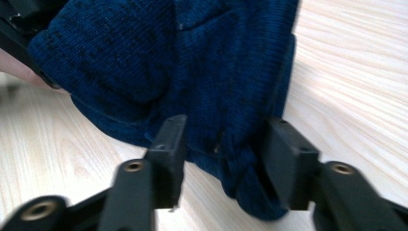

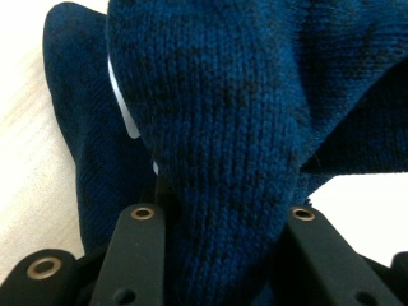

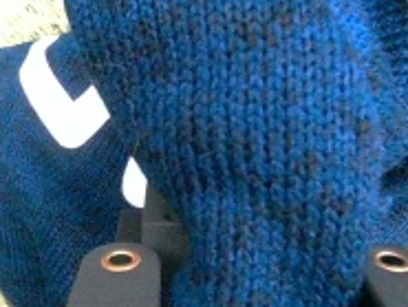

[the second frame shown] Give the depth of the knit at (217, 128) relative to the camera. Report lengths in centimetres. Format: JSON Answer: {"result_cm": 6.5}
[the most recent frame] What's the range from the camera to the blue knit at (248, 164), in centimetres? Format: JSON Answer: {"result_cm": 6.9}
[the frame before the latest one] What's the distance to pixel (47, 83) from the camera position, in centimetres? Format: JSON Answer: {"result_cm": 13.9}
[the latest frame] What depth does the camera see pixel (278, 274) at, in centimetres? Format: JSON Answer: {"result_cm": 7.0}
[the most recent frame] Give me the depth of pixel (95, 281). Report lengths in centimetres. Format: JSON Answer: {"result_cm": 6.9}
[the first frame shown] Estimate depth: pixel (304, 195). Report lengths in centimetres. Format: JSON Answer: {"result_cm": 7.3}
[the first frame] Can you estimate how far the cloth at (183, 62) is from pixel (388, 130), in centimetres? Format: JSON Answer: {"result_cm": 17.2}
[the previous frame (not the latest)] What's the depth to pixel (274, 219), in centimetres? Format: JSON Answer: {"result_cm": 6.9}
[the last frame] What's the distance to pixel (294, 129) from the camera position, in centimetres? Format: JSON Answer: {"result_cm": 6.8}
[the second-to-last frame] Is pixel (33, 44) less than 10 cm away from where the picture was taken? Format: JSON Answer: {"result": false}
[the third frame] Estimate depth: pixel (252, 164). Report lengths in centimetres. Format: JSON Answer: {"result_cm": 6.9}
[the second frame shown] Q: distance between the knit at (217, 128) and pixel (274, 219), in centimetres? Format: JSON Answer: {"result_cm": 2.6}
